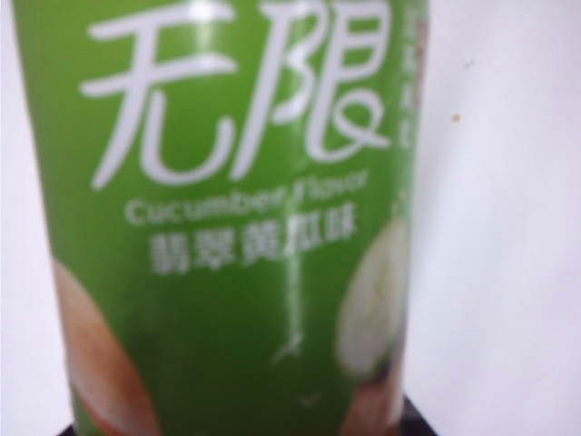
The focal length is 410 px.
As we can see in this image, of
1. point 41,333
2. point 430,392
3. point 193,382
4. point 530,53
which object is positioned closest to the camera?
point 193,382

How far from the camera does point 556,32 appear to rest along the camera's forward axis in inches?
6.35

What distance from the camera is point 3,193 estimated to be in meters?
0.24

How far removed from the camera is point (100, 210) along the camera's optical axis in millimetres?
56

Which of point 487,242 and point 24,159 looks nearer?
point 487,242

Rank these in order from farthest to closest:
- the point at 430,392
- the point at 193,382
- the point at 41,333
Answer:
the point at 41,333
the point at 430,392
the point at 193,382

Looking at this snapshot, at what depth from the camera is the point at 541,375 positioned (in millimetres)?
187

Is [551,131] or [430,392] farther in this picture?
[430,392]

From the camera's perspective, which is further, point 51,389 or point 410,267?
point 51,389

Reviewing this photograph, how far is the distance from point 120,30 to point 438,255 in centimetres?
16.7

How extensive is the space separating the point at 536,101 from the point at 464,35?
0.04 meters

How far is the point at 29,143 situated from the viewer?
0.749ft

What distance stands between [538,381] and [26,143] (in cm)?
28.6

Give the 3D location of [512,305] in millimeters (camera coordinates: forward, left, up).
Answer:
(184, -95, -38)

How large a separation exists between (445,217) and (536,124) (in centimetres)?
5.2

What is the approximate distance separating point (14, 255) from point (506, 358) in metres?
0.27

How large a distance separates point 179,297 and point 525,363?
7.29 inches

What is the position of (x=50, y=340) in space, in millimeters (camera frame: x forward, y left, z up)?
(249, 149, -73)

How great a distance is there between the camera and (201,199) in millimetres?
54

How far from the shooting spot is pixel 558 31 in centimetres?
16.1

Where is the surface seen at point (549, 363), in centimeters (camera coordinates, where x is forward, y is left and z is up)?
(18.5, -11.2, -6.5)

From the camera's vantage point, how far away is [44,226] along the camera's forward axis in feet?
0.77

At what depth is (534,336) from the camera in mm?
184
